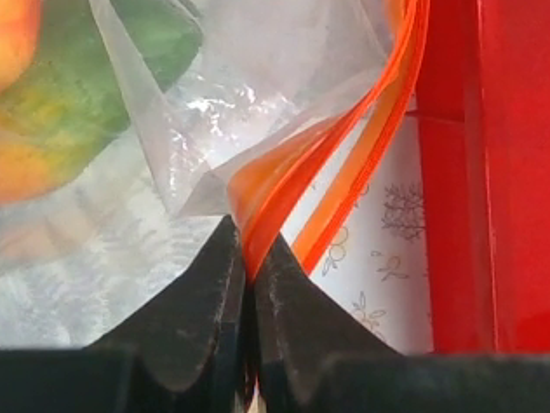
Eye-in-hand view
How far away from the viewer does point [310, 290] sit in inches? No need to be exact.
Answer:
4 in
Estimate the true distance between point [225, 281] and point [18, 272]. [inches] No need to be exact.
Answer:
9 in
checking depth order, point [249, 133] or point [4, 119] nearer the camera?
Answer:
point [4, 119]
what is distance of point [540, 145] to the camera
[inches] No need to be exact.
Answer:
17 in
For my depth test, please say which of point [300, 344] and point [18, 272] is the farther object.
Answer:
point [18, 272]
